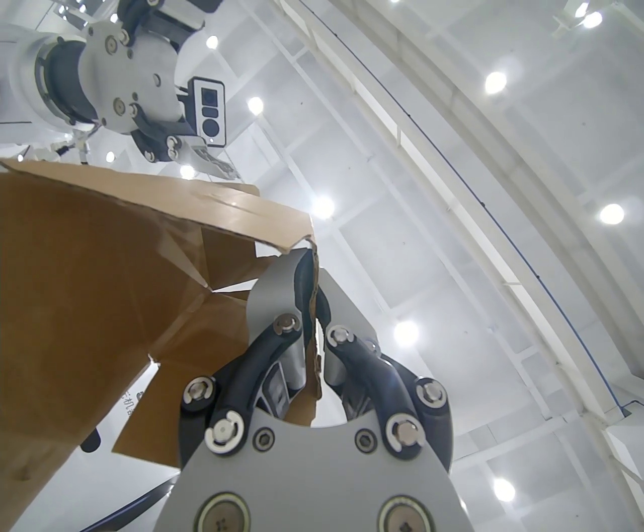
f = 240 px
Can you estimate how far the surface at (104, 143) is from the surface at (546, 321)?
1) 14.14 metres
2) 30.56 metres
1
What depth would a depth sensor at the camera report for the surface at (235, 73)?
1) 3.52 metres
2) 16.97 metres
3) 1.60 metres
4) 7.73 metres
4
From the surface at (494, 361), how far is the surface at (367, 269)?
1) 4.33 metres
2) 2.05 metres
1
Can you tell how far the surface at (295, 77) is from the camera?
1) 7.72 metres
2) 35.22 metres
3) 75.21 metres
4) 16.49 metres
1
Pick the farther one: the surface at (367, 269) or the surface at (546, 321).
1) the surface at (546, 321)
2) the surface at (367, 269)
2
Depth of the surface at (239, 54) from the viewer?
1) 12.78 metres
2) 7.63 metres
2
